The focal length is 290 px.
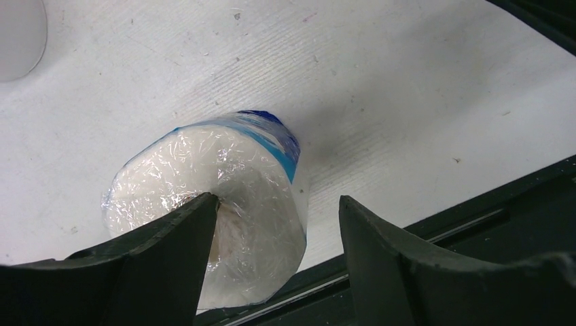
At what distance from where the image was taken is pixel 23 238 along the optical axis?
0.30m

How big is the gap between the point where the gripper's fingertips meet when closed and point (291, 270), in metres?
0.04

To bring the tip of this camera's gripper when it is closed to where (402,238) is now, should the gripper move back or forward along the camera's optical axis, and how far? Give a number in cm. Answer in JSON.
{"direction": "back", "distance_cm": 6.1}

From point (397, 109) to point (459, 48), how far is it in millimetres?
62

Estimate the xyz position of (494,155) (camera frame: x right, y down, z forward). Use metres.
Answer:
(0.172, -0.010, 0.240)

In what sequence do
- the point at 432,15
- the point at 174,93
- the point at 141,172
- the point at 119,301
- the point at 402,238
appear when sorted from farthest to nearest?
the point at 174,93 > the point at 432,15 > the point at 141,172 > the point at 402,238 > the point at 119,301

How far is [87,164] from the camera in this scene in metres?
0.27

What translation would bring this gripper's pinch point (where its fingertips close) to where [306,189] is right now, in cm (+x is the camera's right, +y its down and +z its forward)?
(2.3, 0.3, 11.1)

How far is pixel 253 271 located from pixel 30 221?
275mm

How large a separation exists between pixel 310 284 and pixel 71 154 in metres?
0.26

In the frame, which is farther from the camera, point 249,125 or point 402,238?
point 249,125

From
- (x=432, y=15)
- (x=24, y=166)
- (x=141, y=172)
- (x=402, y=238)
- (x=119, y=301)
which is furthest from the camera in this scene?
(x=24, y=166)

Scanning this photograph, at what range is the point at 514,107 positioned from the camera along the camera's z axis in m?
0.23

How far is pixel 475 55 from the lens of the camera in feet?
0.73

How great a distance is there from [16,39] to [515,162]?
421mm

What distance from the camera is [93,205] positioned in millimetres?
282

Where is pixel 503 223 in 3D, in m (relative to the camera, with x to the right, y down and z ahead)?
(0.191, 0.050, 0.255)

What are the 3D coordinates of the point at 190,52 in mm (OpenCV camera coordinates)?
(-78, -92, 237)

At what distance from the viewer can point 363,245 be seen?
10.2 centimetres

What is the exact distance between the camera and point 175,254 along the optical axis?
0.10 metres

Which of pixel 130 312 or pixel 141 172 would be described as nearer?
pixel 130 312

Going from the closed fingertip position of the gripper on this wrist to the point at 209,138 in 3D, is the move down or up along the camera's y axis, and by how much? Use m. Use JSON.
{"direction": "up", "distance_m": 0.031}

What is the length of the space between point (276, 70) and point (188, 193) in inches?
5.26

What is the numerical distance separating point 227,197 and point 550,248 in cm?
28.6

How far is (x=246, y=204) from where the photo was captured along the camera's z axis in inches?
5.80

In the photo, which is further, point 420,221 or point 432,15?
point 420,221

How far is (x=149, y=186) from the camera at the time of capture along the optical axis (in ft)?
0.48
